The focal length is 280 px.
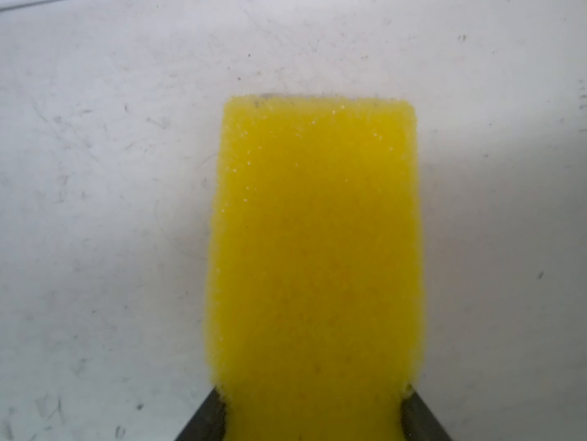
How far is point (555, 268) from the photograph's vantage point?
10.2 centimetres

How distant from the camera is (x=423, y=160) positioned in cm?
11.3

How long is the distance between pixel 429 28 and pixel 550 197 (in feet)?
0.29

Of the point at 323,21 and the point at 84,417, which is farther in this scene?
the point at 323,21

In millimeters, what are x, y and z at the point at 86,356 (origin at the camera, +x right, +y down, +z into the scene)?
(-73, 46, 104)

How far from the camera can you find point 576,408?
0.09 metres

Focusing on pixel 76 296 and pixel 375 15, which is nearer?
pixel 76 296

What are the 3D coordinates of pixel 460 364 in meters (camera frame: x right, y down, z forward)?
(0.062, 0.050, 0.097)

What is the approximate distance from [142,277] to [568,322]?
164mm

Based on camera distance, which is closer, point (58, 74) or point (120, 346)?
point (120, 346)

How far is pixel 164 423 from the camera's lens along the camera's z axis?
9.8 centimetres

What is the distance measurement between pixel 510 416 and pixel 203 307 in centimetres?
11.8

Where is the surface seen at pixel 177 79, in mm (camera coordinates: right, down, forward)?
(-49, -57, 125)

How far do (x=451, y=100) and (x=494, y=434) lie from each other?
0.407 feet

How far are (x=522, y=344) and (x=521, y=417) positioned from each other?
0.02 meters

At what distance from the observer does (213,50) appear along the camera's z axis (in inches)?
5.00

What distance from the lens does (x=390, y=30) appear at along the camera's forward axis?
4.98 inches

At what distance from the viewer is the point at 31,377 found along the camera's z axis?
103 mm

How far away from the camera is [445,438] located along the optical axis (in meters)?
0.06

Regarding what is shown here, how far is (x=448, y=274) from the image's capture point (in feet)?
0.34

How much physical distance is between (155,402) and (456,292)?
4.58 inches
